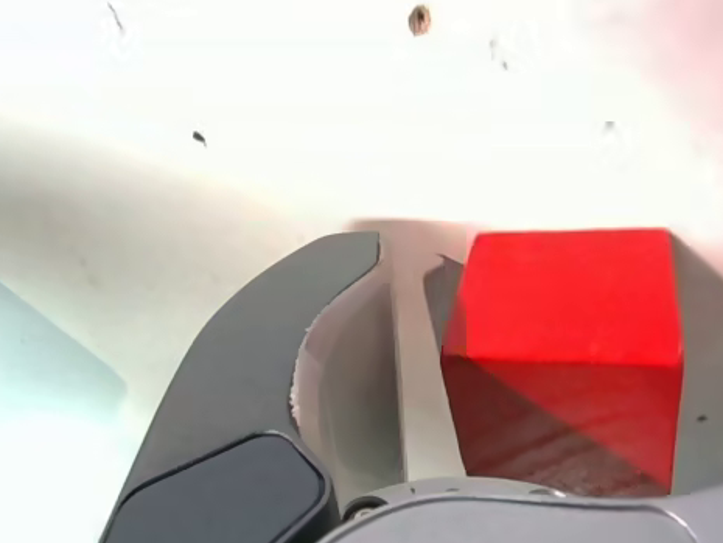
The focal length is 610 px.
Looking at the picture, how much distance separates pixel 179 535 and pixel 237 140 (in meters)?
0.095

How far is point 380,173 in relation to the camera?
13.3cm

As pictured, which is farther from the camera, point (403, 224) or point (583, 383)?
point (403, 224)

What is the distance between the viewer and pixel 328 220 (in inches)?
5.71

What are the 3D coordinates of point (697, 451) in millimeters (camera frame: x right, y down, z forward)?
(85, 46, 147)

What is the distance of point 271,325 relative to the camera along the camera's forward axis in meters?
0.091

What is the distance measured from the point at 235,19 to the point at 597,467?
0.112 metres

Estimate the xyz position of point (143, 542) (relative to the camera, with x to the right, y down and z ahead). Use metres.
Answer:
(-0.024, 0.029, 0.065)

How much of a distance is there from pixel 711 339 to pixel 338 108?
0.095 m

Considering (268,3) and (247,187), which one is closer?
(268,3)

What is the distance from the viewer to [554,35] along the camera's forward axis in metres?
0.105

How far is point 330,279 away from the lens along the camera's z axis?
0.327ft

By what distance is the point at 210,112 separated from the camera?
13.8cm

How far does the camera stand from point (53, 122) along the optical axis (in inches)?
6.10

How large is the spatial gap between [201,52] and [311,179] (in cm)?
3.5

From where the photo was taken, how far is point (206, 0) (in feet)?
0.402

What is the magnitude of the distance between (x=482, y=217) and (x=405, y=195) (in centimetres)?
1.8

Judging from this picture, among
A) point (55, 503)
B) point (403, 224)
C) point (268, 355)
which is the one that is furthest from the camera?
point (55, 503)

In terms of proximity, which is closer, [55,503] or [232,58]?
[232,58]

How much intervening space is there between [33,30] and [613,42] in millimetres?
123

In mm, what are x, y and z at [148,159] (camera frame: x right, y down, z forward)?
(-52, -27, 152)

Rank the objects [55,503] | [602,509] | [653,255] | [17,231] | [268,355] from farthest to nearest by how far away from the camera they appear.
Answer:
[55,503] > [17,231] > [653,255] > [268,355] > [602,509]

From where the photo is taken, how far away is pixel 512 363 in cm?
10.2
